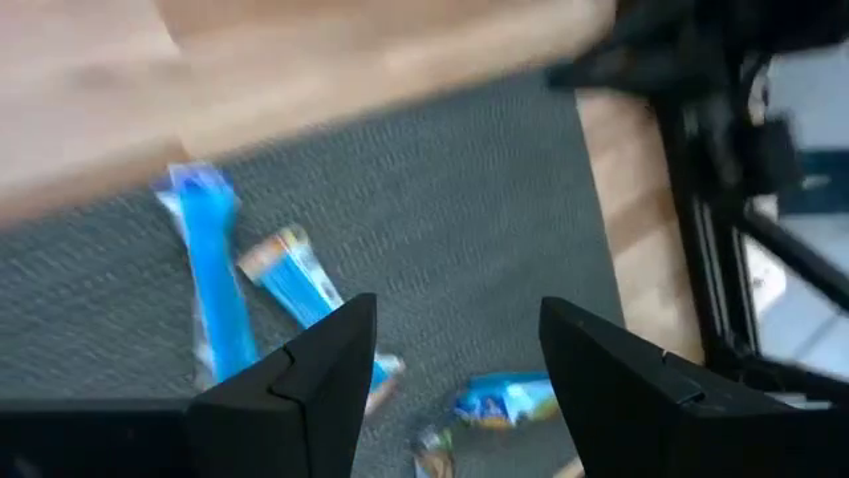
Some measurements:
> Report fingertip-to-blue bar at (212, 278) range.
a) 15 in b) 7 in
b
